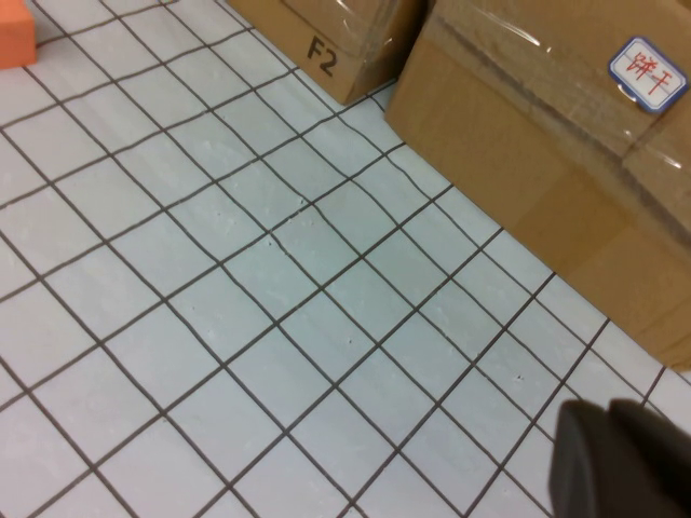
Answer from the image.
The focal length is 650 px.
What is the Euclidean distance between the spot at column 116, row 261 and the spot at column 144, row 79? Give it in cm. 14.2 cm
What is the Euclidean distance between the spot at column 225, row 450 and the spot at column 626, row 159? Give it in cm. 27.1 cm
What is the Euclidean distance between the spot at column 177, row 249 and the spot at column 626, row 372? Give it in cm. 29.9 cm
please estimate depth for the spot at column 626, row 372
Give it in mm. 437 mm
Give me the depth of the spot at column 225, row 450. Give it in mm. 322 mm
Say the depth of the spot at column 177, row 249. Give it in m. 0.372 m
